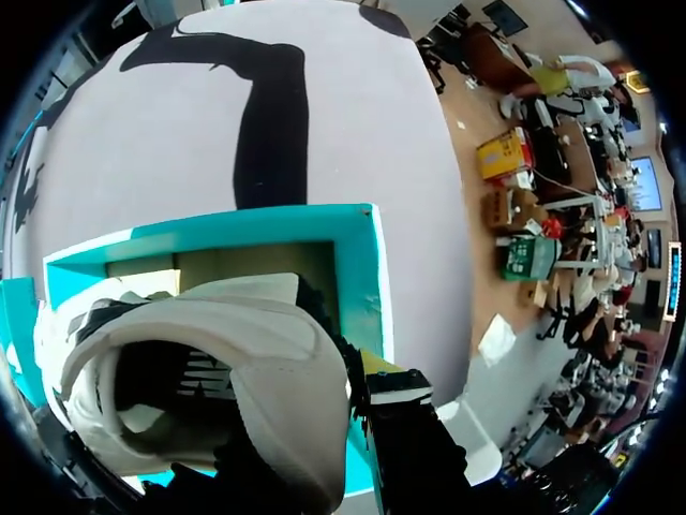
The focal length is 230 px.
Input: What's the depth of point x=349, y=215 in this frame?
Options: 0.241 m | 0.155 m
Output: 0.155 m
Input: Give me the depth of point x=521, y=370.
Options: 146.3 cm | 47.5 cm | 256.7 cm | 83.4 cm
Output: 146.3 cm
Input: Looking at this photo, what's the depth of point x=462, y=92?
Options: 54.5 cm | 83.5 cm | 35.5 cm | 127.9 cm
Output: 127.9 cm
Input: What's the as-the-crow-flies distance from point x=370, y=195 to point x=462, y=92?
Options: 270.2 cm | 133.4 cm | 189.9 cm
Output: 189.9 cm
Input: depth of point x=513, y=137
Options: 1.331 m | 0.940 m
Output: 0.940 m
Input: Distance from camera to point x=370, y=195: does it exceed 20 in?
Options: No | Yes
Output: No
